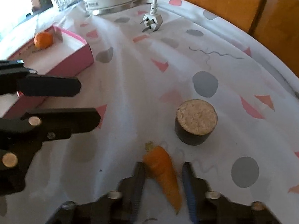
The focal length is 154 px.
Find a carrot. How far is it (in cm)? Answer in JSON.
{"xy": [164, 173], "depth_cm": 11.4}
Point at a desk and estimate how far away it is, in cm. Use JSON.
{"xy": [278, 150], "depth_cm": 12.1}
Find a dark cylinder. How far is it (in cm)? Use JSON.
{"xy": [196, 123], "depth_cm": 12.3}
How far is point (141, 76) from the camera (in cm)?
16.6
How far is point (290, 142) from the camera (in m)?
0.15
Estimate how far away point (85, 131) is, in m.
0.10
